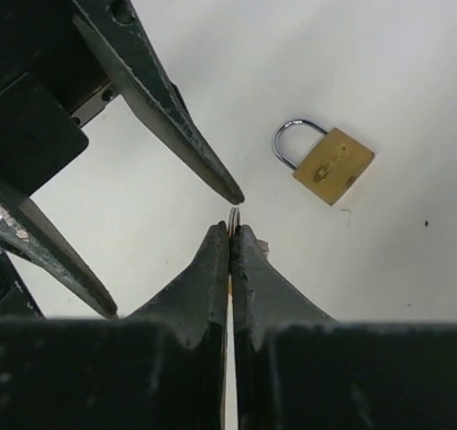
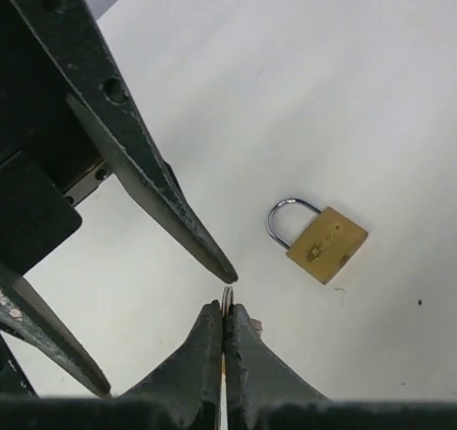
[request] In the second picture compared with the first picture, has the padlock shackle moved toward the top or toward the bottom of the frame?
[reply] toward the bottom
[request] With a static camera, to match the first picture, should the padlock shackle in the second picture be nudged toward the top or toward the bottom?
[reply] toward the top
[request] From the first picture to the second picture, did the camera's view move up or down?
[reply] up
